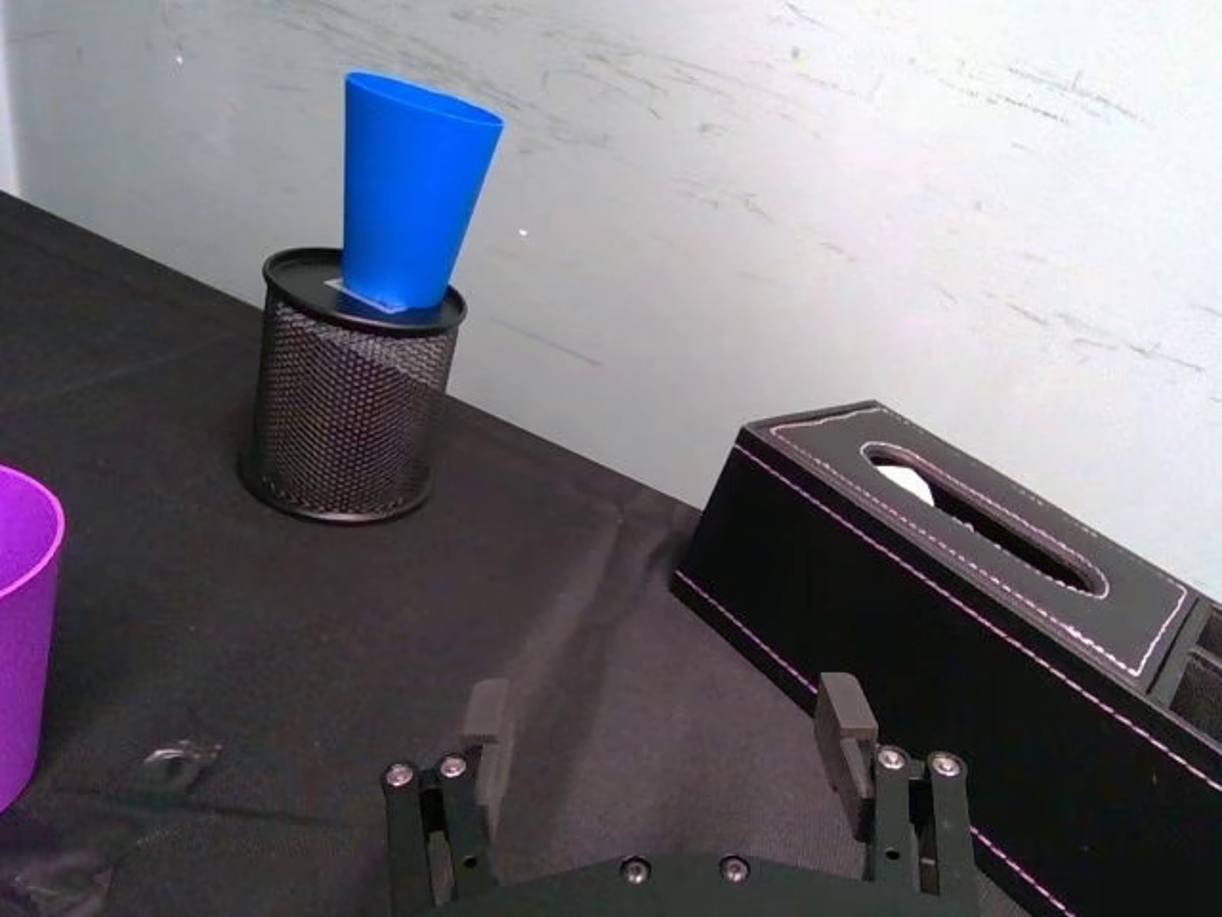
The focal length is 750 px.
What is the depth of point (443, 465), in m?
0.397
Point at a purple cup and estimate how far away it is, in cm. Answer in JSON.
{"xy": [31, 514], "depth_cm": 18.4}
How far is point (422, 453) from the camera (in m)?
0.346
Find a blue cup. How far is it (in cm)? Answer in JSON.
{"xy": [417, 144], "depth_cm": 27.9}
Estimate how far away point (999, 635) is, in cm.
25.6
